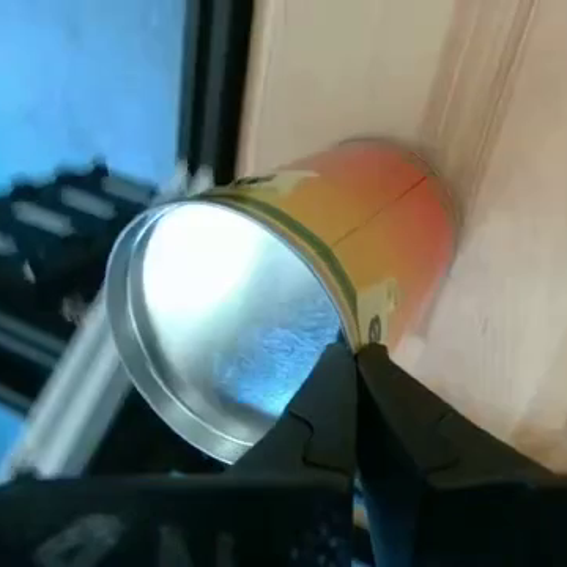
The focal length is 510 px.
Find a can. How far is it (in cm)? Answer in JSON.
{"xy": [262, 300], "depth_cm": 12.4}
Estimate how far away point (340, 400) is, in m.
0.075
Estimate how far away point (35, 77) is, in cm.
95.8
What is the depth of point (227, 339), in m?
0.130
